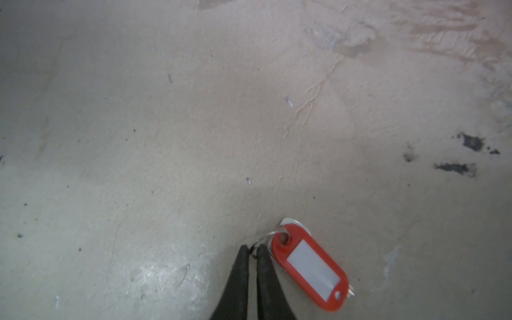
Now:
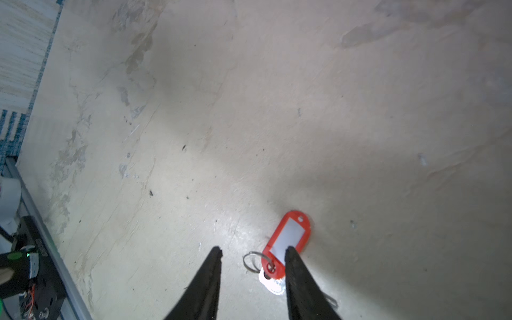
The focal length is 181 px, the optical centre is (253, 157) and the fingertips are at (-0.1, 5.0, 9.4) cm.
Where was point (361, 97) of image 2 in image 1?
[229, 55]
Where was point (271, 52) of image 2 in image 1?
[122, 15]
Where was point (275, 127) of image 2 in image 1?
[145, 101]
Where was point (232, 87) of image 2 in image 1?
[73, 61]
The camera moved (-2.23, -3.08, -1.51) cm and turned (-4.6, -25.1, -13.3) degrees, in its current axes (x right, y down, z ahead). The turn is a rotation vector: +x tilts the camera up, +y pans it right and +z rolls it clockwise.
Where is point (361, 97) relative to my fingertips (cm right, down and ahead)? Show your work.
Match in image 1: (229, 55)
Lens distortion: small
With the camera's turn undone = (229, 55) rotated by (4.6, 25.1, 13.3) degrees = (340, 33)
Parallax in y = 33 − 97 = -64 px
Pixels from centre = 33 − 157 = -124 px
Depth = (focal length × move down − pixels from centre × move ahead) ÷ parallax = (181 × (-3.08) − (-124) × (-1.51)) ÷ (-64) = (-557.48 − 187.24) ÷ (-64) = -744.72 ÷ (-64) = 11.6 cm
Right of the camera ≈ 7.0 cm
Down from the camera ≈ -3.6 cm
Offset = (right, down, depth) − fingertips = (7.0, -3.6, 11.6) − (-0.1, 5.0, 9.4) = (7.1, -8.6, 2.2) cm
Would closing now pinch that exact spot? no
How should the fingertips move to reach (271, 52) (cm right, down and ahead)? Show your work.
Match in image 1: (122, 15)
Lens distortion: small
With the camera's turn undone = (122, 15) rotated by (4.6, 25.1, 13.3) degrees = (245, -1)
Parallax in y = -1 − 52 = -53 px
Pixels from centre = -1 − 157 = -158 px
Depth = (focal length × move down − pixels from centre × move ahead) ÷ parallax = (181 × (-3.08) − (-158) × (-1.51)) ÷ (-53) = (-557.48 − 238.58) ÷ (-53) = -796.06 ÷ (-53) = 15.0 cm
Right of the camera ≈ 1.5 cm
Down from the camera ≈ -8.2 cm
Offset = (right, down, depth) − fingertips = (1.5, -8.2, 15.0) − (-0.1, 5.0, 9.4) = (1.6, -13.2, 5.6) cm
Would closing now pinch that exact spot? no
